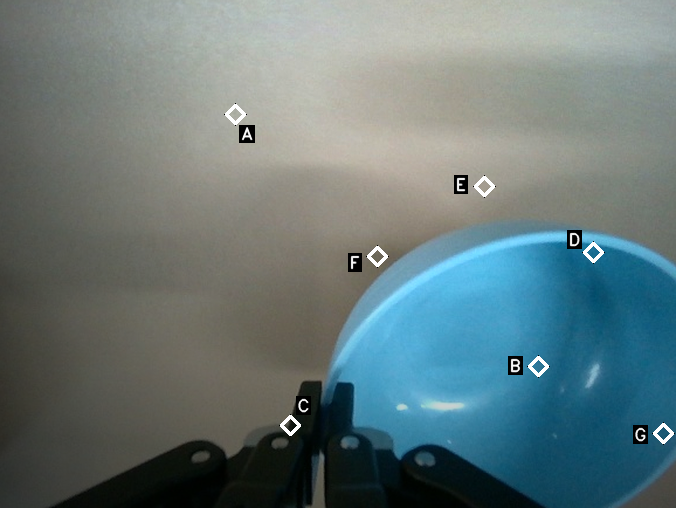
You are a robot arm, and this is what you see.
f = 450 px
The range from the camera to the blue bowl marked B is 7.8in.
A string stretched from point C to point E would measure 6.7in.
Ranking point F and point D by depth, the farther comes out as point F.
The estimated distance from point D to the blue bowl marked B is 2.4in.
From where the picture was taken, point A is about 9.4in away.
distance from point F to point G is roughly 6.2in
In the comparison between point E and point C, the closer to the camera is point C.
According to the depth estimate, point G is 6.4in from the camera.
